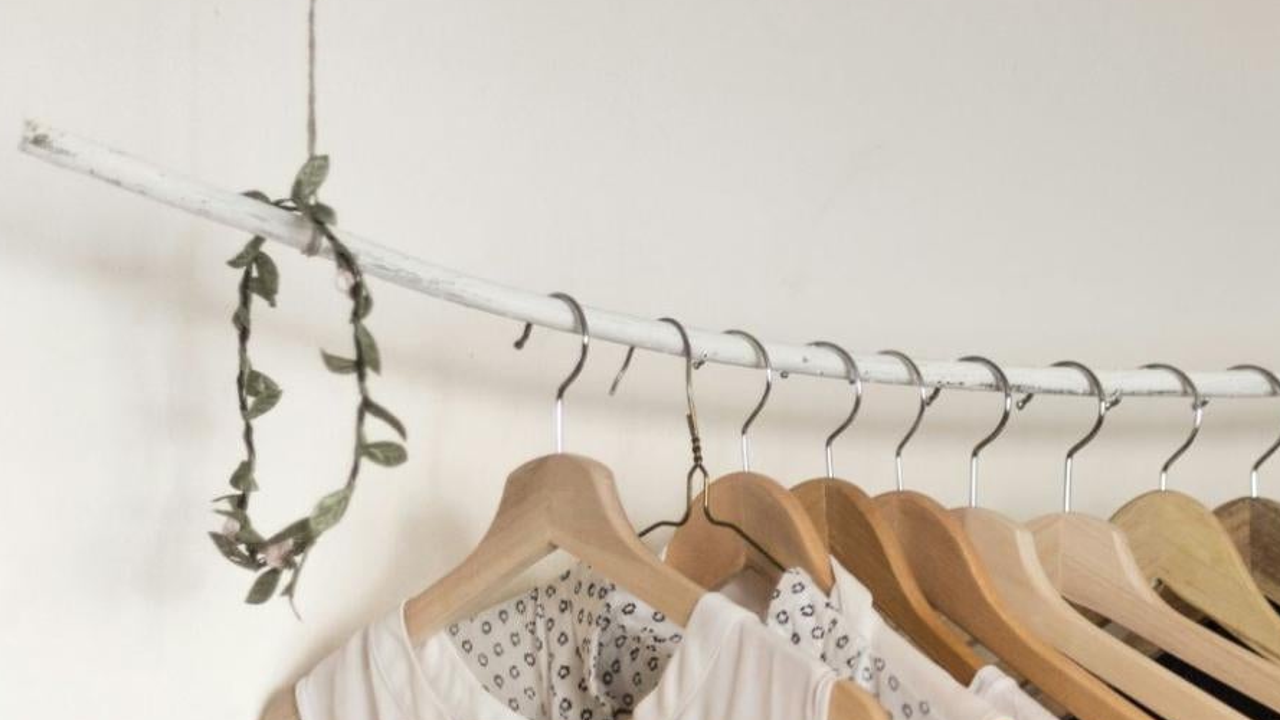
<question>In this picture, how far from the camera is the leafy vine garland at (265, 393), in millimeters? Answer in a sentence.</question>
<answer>The z-distance from the camera to the leafy vine garland at (265, 393) is 2270 millimeters.</answer>
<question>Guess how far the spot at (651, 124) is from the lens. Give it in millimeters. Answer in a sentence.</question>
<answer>In camera coordinates, the spot at (651, 124) has a depth of 2795 millimeters.</answer>
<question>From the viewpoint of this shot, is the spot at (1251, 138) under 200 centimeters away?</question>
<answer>no</answer>
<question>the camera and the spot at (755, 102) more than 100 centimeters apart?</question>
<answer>yes</answer>
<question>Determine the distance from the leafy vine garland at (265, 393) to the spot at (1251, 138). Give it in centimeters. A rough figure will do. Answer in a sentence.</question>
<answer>The Euclidean distance from the leafy vine garland at (265, 393) to the spot at (1251, 138) measures 109 centimeters.</answer>
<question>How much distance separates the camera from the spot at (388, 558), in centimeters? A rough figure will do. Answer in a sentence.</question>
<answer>The distance from the camera to the spot at (388, 558) is 257 centimeters.</answer>
